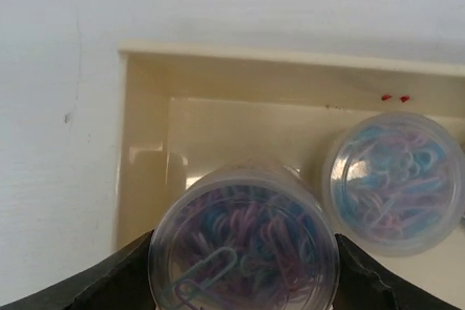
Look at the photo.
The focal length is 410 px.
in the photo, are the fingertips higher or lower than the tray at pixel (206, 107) In the photo, the fingertips appear lower than the tray at pixel (206, 107).
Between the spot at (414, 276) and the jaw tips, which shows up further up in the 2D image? In the 2D image, the jaw tips appear further up.
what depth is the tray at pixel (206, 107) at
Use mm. It's about 215 mm away.
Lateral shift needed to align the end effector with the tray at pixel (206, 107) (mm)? Maybe 24 mm left.
